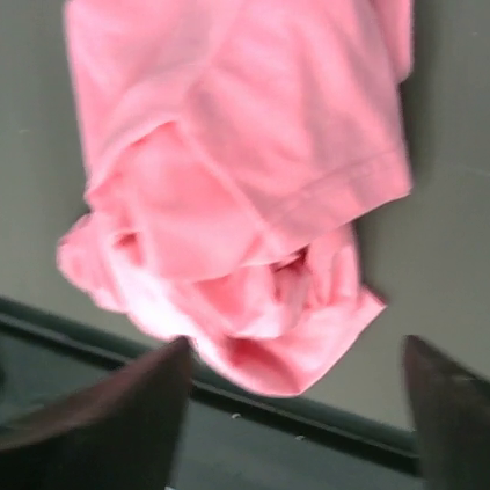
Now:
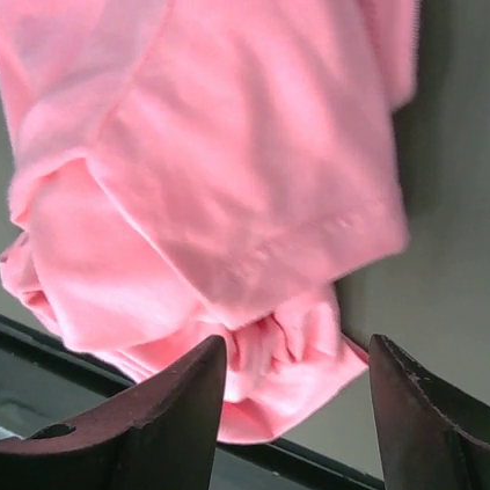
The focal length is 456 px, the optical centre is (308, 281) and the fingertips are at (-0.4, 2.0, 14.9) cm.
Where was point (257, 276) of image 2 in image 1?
[303, 211]
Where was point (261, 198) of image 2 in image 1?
[306, 149]
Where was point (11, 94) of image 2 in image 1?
[88, 100]
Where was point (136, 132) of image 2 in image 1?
[214, 99]
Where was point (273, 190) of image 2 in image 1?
[315, 142]
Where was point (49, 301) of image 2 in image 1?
[137, 240]
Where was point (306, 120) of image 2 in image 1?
[339, 88]
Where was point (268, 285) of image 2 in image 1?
[310, 219]
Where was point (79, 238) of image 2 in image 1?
[166, 184]
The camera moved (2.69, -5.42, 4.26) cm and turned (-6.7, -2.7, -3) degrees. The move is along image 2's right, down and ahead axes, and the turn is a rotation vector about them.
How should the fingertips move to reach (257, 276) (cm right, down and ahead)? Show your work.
Same point in image 1: (303, 211)
Lens distortion: small
Without the rotation = (303, 211) rotated by (6.7, 2.7, 3) degrees = (330, 155)
Shift in y = 155 - 276 = -121 px
Pixels from centre = 155 - 281 = -126 px
Depth = (focal length * move down - pixels from centre * move ahead) / shift = (456 * (-5.42) - (-126) * 4.26) / (-121) = (-2471.52 - (-536.76)) / (-121) = -1934.76 / (-121) = 16.0 cm
Right of the camera = (x - centre x) * depth / focal length = (257 - 308) * 16.0 / 456 = -1.8 cm
Down from the camera = (y - centre y) * depth / focal length = (276 - 281) * 16.0 / 456 = -0.2 cm
Offset = (right, down, depth) - fingertips = (-1.8, -0.2, 16.0) - (-0.4, 2.0, 14.9) = (-1.4, -2.2, 1.1) cm
Between the fingers? no
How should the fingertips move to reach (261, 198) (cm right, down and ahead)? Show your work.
Same point in image 1: (306, 149)
Lens distortion: small
Without the rotation = (306, 149) rotated by (6.7, 2.7, 3) degrees = (337, 89)
Shift in y = 89 - 198 = -109 px
Pixels from centre = 89 - 281 = -192 px
Depth = (focal length * move down - pixels from centre * move ahead) / shift = (456 * (-5.42) - (-192) * 4.26) / (-109) = (-2471.52 - (-817.92)) / (-109) = -1653.6 / (-109) = 15.2 cm
Right of the camera = (x - centre x) * depth / focal length = (261 - 308) * 15.2 / 456 = -1.6 cm
Down from the camera = (y - centre y) * depth / focal length = (198 - 281) * 15.2 / 456 = -2.8 cm
Offset = (right, down, depth) - fingertips = (-1.6, -2.8, 15.2) - (-0.4, 2.0, 14.9) = (-1.2, -4.8, 0.3) cm
Between the fingers? no
